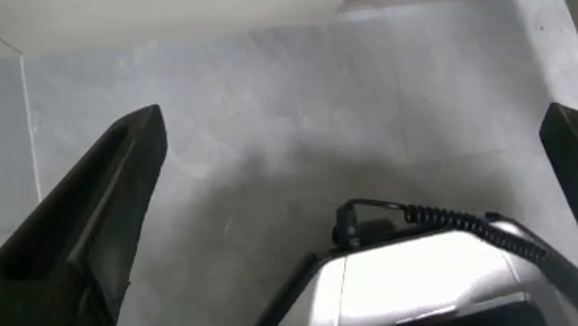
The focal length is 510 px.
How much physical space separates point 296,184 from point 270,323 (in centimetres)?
28.1

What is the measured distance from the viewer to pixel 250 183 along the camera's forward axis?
0.808 meters

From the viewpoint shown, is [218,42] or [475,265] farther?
[218,42]

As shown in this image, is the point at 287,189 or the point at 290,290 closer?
the point at 290,290

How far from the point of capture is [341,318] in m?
0.566

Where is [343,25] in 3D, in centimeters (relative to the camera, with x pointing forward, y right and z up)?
(83.6, 8.9, 22.8)

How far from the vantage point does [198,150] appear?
79.9 cm

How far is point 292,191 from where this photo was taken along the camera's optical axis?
816 millimetres

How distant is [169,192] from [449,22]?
1.795ft

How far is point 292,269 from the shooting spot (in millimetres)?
810

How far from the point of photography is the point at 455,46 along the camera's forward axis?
0.861 m

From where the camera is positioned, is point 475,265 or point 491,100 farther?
point 491,100

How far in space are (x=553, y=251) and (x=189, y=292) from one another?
515 mm

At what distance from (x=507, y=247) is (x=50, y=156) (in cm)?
64.4

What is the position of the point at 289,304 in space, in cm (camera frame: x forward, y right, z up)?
(57.2, -0.1, -15.7)

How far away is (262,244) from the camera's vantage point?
31.75 inches

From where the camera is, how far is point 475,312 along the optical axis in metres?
0.587

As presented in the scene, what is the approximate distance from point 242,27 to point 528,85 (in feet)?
1.727

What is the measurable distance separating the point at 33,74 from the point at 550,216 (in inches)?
34.35

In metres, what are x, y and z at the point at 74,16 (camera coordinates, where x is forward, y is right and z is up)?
(0.552, -0.230, 0.157)

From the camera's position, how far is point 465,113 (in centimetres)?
85.8
